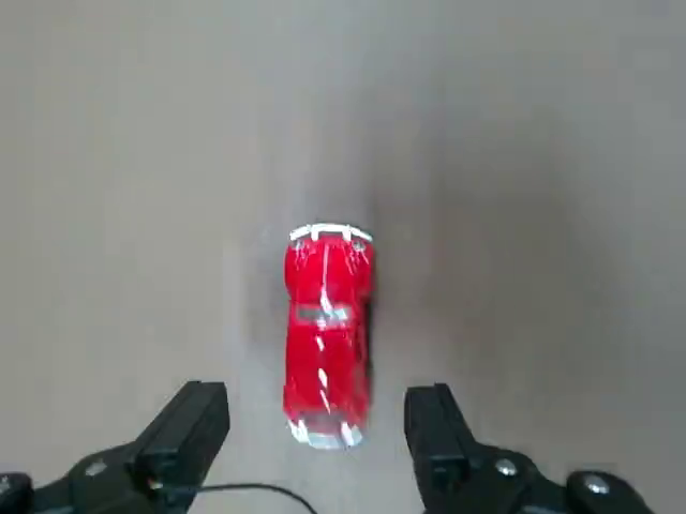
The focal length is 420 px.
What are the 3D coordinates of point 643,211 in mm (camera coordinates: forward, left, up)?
(213, -154, 26)

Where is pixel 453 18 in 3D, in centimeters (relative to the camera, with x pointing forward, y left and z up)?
(21.5, -5.6, 12.7)

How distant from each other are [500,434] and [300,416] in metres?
0.110

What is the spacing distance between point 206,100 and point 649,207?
0.795ft

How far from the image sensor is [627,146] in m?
0.211

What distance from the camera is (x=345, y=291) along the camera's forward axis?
20.3cm

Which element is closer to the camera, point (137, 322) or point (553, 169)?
point (553, 169)

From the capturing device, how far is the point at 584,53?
0.691 feet

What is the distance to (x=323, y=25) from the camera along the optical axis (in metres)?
0.220

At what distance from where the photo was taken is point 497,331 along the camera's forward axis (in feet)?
0.731

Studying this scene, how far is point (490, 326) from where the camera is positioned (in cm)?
22.3

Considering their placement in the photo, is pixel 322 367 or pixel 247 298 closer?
pixel 322 367

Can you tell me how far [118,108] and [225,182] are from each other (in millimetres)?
75

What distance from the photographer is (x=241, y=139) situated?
0.747ft

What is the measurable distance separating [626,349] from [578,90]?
13.8 cm

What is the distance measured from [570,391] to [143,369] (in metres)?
0.240

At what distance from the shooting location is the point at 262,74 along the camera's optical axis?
225 mm

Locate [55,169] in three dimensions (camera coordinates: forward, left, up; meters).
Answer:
(0.238, 0.169, 0.053)

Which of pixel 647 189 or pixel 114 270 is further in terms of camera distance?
pixel 114 270

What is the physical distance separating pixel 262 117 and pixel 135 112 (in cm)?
7.3

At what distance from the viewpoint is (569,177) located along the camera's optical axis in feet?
0.705
